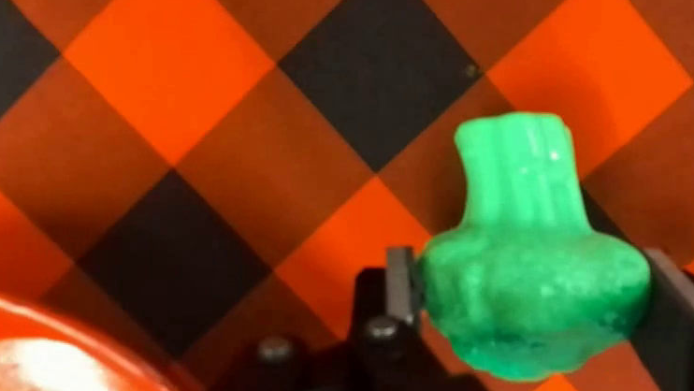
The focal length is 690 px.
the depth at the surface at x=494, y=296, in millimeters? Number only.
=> 142
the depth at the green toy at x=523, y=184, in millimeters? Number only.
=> 162
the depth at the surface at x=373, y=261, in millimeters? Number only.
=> 204
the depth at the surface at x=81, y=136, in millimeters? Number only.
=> 202
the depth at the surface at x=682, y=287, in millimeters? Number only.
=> 139
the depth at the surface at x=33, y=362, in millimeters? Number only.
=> 216
